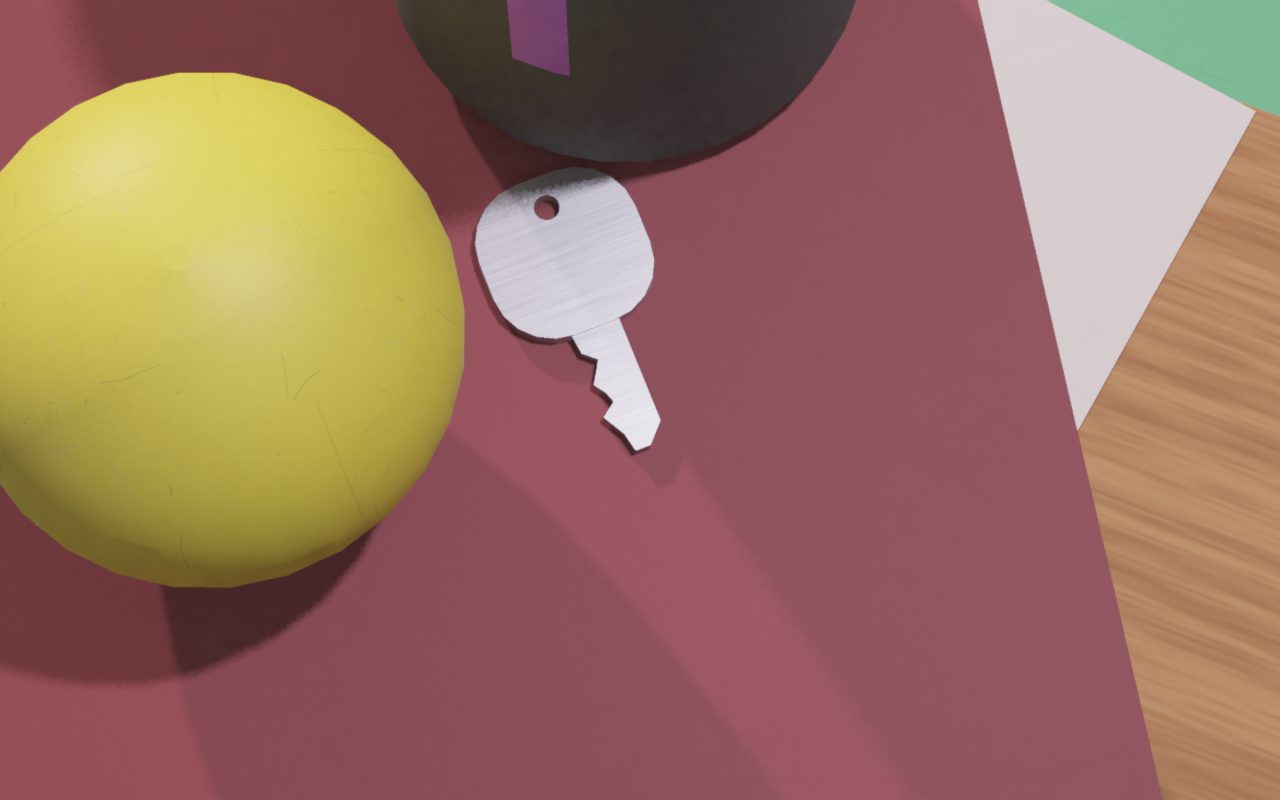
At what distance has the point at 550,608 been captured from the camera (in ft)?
1.833

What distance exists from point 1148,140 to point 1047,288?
0.194 ft

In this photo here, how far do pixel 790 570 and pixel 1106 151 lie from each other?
2.118ft

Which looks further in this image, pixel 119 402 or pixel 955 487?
pixel 955 487

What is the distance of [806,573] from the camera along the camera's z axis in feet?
1.837

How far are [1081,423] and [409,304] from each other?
2.211ft

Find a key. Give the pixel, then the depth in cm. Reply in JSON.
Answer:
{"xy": [575, 279], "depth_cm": 56.8}

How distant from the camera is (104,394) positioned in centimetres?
49.7

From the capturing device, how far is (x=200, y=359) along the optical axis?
495 mm

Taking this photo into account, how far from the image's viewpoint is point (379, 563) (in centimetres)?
56.0

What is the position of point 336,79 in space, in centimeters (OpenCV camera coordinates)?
(-4.7, -5.0, 57.9)

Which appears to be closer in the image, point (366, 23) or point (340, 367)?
point (340, 367)

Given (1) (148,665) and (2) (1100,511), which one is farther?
(2) (1100,511)

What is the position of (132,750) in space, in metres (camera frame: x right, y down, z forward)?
(-0.075, 0.052, 0.553)

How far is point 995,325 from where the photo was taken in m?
0.570

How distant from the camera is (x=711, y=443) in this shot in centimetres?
56.5

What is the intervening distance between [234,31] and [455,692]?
0.110 metres

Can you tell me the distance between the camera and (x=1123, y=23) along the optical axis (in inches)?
79.07
